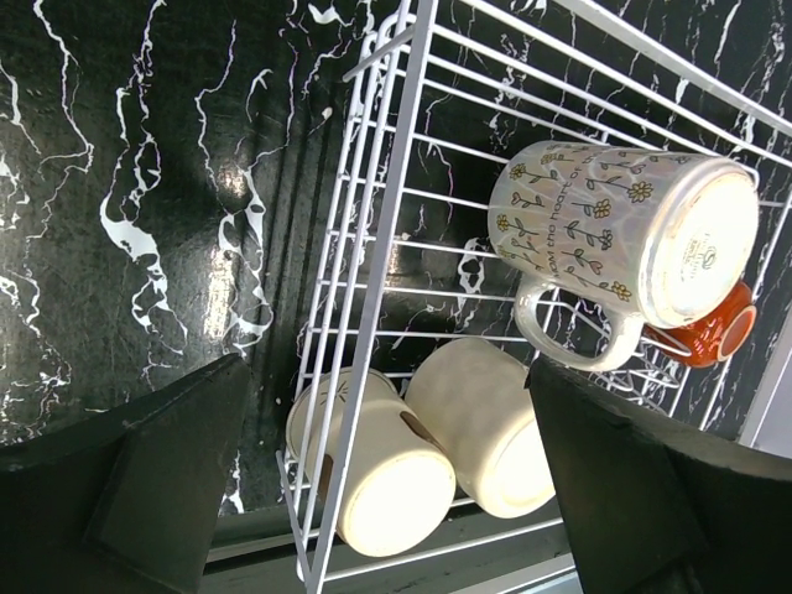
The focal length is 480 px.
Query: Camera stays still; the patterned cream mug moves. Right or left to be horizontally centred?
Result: Left
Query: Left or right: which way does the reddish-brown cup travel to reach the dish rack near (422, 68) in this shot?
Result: Left
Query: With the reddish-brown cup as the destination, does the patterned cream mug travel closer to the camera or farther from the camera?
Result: Farther
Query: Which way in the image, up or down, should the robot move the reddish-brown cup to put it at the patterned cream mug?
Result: Up
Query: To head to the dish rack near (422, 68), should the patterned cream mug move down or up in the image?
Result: Up
